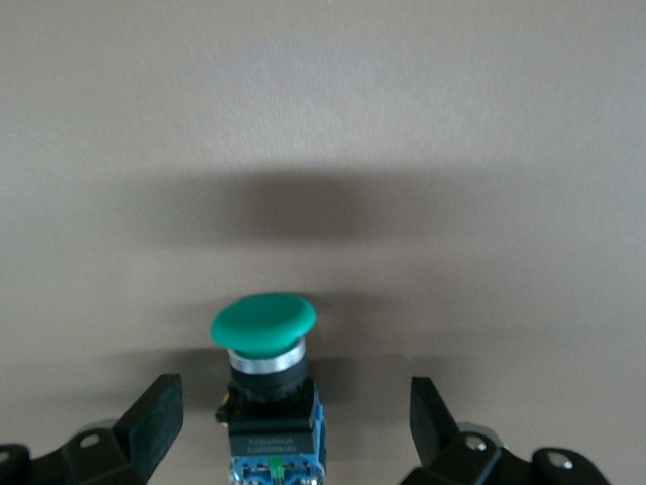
The button at (x=264, y=379) sits 3 cm from the gripper's fingertips.
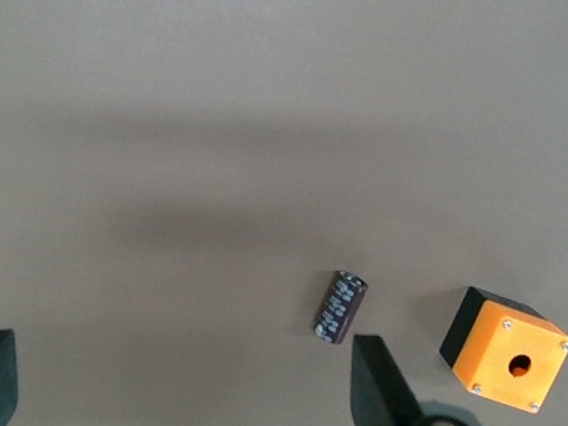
The small dark cylinder at (x=339, y=305) sits 40 cm from the gripper's fingertips.
